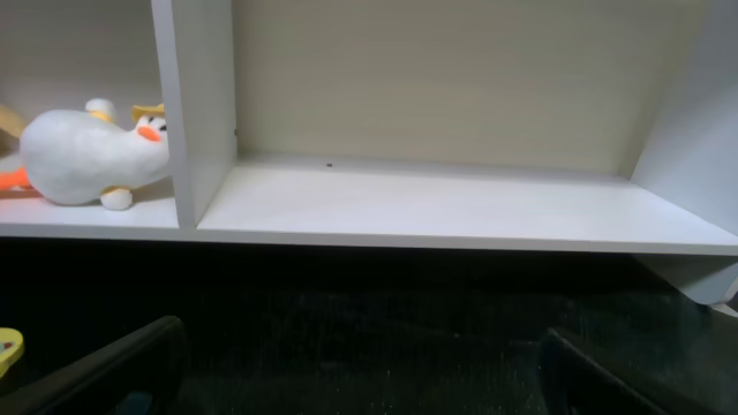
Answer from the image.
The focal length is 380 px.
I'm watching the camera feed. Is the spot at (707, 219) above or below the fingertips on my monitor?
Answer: The spot at (707, 219) appears above the fingertips in the image.
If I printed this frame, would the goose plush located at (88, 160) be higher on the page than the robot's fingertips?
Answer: Yes.
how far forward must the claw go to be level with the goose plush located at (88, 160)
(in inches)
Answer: 7.6 in more.
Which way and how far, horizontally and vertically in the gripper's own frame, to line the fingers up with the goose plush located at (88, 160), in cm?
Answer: Move 21.8 cm left and 2.8 cm down.
